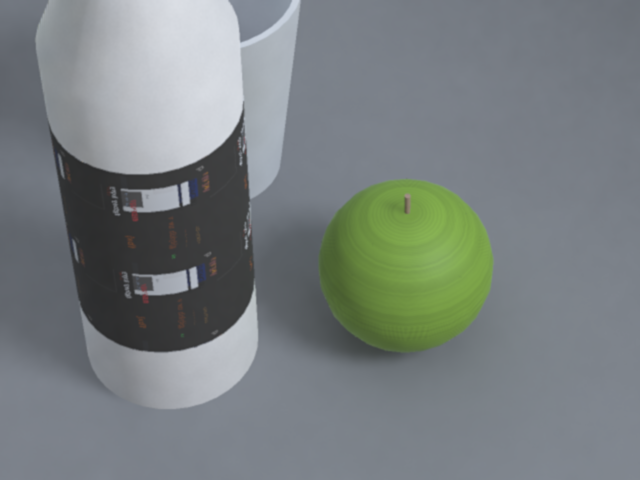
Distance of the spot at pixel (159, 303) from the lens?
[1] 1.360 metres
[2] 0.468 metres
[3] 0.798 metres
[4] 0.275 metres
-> 3
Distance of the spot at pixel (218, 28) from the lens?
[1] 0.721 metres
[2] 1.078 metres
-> 1
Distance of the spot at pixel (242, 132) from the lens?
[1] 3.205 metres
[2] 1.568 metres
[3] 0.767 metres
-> 3
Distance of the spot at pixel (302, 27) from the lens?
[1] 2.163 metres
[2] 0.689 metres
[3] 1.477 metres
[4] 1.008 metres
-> 4
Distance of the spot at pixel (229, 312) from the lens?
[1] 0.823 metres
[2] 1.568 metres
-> 1
